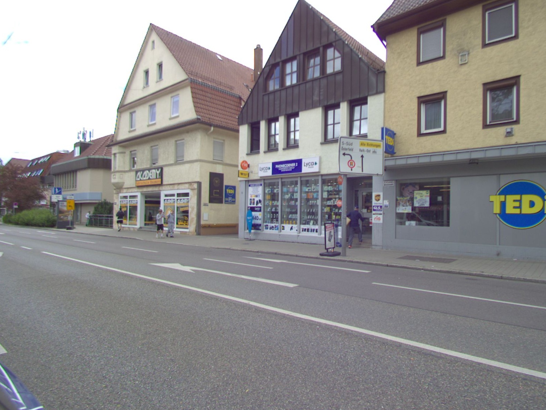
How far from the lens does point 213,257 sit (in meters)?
12.2

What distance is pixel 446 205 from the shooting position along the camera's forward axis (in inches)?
495

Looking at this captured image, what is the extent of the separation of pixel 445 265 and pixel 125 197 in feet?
87.0

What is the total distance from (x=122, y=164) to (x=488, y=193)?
2712cm

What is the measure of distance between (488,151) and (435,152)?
6.83 ft

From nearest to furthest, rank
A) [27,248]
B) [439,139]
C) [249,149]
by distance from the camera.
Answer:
[439,139] < [27,248] < [249,149]

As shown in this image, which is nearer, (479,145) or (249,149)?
(479,145)

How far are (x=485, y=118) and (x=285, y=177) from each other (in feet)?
29.7

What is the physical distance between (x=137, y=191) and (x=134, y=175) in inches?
55.4

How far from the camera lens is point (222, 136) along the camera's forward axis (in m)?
23.9

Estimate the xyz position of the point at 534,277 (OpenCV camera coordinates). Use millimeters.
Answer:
(5981, 1618, 7806)

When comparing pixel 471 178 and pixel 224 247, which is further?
pixel 224 247

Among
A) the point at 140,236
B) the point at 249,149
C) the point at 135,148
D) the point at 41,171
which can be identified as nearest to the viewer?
the point at 249,149

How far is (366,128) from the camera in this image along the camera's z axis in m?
15.1

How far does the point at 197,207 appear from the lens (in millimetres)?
22535

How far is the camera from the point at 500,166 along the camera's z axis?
1113 cm

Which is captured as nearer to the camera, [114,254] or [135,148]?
[114,254]

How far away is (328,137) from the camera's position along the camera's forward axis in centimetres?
1635

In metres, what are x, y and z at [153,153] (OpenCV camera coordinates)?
(-9.03, -3.79, 26.96)

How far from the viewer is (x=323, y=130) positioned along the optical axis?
53.4 ft

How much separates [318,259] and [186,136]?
15.4 m

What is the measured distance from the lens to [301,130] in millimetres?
16910

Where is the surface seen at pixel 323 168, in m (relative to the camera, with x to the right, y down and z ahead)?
(2.31, -1.63, 15.91)
